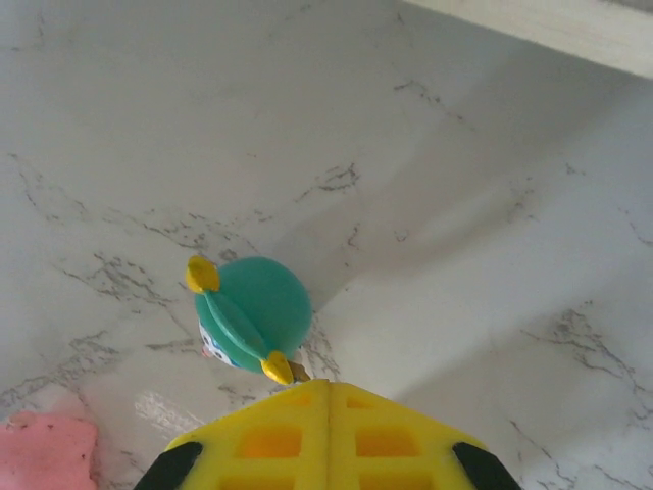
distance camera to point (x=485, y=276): 12.7 cm.
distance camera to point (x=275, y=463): 5.8 cm.
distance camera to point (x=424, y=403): 12.7 cm.
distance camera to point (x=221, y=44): 13.6 cm.
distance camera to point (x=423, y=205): 12.9 cm.
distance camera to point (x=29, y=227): 14.0 cm.
